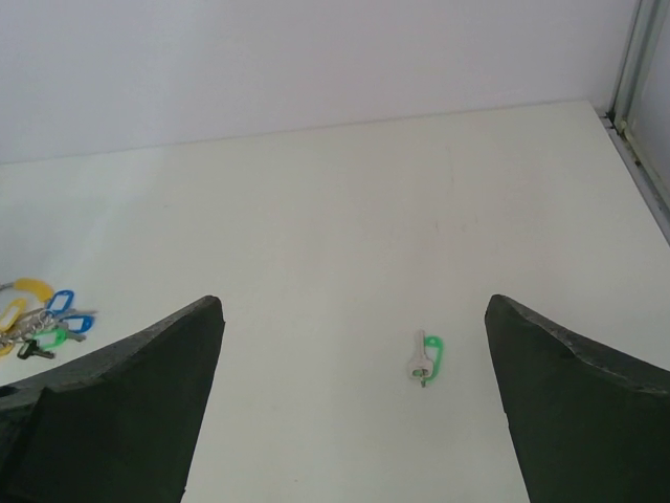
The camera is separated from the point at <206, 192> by 70.1 cm.
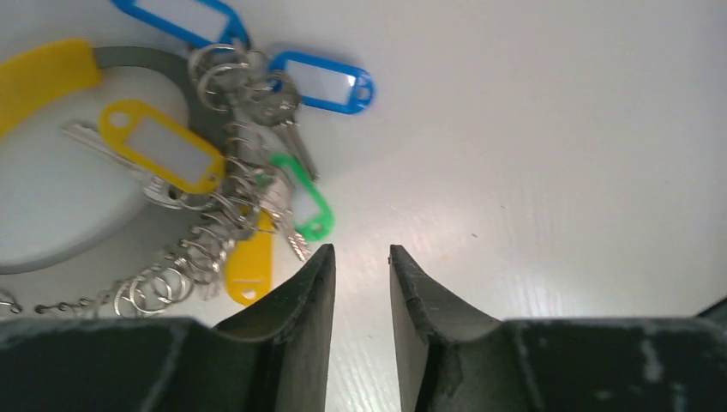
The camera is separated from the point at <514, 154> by 21.2 cm.
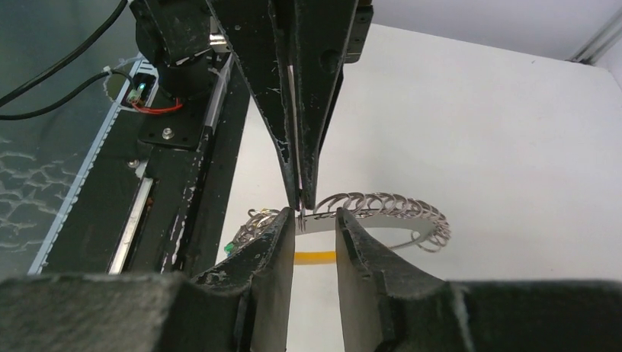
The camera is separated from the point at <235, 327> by 5.1 cm.
